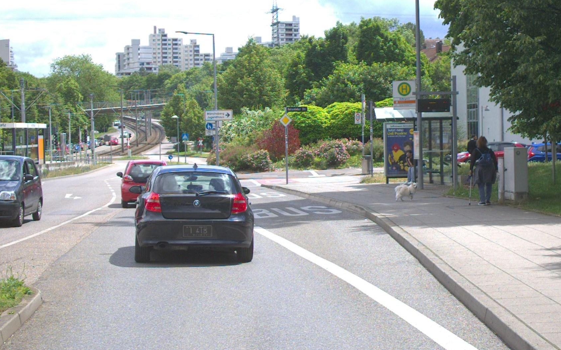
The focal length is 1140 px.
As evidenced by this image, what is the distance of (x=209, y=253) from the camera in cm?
1620

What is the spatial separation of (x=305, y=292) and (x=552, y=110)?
12.2 meters

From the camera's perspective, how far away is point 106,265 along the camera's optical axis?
648 inches

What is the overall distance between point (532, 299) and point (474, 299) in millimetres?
731

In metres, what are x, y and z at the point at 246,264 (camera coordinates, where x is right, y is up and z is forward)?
(-0.49, -1.30, 16.65)

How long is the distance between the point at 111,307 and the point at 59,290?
1.64 metres

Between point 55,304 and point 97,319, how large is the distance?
128 centimetres

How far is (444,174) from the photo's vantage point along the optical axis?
40775mm

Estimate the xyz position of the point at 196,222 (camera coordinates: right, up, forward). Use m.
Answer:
(-1.14, -0.64, 15.39)

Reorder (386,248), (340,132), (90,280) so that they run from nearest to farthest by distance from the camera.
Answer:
(90,280), (386,248), (340,132)

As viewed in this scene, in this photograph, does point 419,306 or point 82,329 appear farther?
point 419,306

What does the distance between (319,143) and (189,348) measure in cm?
6753

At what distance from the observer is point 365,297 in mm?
12449

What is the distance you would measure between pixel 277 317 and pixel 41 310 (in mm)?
2284

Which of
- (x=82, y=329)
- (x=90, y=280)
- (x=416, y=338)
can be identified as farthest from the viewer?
(x=90, y=280)

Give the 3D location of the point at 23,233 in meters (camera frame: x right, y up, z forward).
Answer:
(-5.31, -1.19, 23.59)

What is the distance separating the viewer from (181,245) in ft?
50.5

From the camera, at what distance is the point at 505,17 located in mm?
23658

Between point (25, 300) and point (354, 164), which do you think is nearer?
point (25, 300)

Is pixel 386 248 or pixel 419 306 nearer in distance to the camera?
pixel 419 306

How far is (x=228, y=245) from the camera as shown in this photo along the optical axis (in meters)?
15.5

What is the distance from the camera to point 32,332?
10077 millimetres

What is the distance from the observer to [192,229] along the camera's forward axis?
15.3 metres
